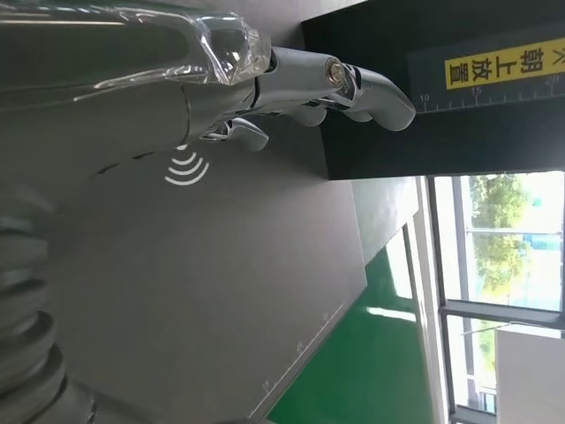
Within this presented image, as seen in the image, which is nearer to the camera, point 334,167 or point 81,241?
point 81,241

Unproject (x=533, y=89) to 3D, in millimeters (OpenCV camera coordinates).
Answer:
(187, -91, 267)

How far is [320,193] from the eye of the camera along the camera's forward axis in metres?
0.39

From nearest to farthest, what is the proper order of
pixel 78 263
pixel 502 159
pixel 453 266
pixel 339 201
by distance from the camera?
pixel 78 263 < pixel 502 159 < pixel 339 201 < pixel 453 266

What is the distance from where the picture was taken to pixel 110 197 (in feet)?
0.68

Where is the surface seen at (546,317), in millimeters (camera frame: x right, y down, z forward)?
(1948, 781, 2632)

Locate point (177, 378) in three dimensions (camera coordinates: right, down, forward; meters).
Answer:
(-0.066, 0.105, 0.243)

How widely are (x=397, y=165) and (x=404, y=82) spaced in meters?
0.07

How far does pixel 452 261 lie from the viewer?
10.222 feet

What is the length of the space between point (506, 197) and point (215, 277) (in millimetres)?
2959

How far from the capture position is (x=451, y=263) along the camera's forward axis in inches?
122.79

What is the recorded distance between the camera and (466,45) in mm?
285

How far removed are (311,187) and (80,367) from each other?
242mm

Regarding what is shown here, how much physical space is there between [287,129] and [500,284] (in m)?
3.12

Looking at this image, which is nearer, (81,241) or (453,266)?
(81,241)

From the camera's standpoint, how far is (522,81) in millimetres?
270

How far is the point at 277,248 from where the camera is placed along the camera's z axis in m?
0.33

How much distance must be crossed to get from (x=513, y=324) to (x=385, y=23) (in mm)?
3205

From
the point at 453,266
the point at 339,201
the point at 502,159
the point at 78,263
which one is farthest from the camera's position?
the point at 453,266

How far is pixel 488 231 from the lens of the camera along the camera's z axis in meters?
2.83

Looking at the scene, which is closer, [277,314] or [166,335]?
[166,335]

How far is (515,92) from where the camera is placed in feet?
0.90

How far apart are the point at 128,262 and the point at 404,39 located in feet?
0.90
